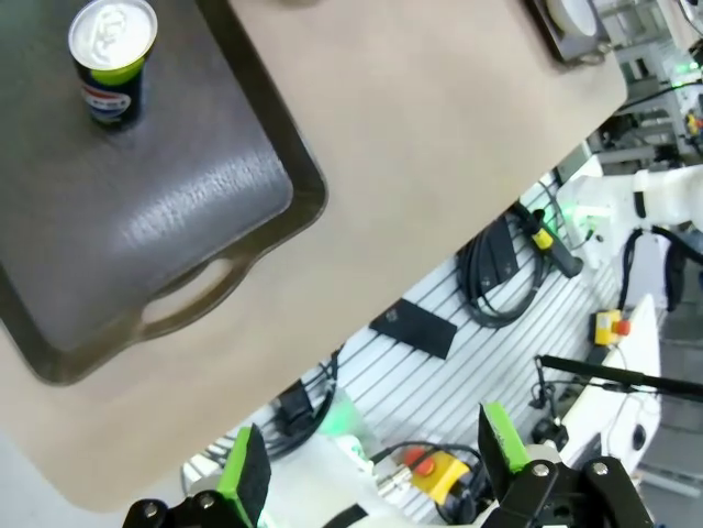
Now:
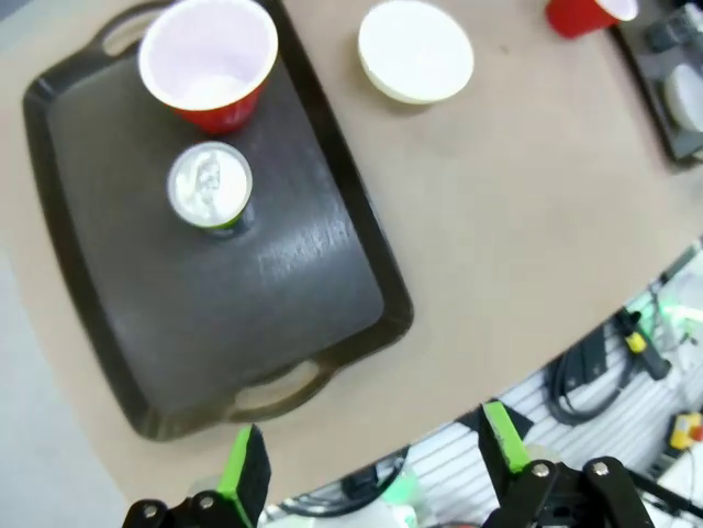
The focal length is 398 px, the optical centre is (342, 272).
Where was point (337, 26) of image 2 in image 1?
out of view
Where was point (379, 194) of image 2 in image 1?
[274, 78]
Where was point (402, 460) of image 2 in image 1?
[333, 382]
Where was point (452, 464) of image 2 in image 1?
[384, 383]
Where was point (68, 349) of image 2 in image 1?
out of view
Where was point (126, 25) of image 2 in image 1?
out of view
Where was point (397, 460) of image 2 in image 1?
[327, 383]
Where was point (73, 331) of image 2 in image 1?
out of view
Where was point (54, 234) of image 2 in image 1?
out of view
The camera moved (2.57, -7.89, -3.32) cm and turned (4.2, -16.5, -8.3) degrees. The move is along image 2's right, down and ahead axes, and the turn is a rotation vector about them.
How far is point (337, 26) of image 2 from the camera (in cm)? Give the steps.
Same point in image 1: out of view, so can't triangulate
Depth ~ 37.3 cm
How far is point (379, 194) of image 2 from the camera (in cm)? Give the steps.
Same point in image 1: (274, 78)
Lens distortion: too large to triangulate
Depth ~ 38.7 cm
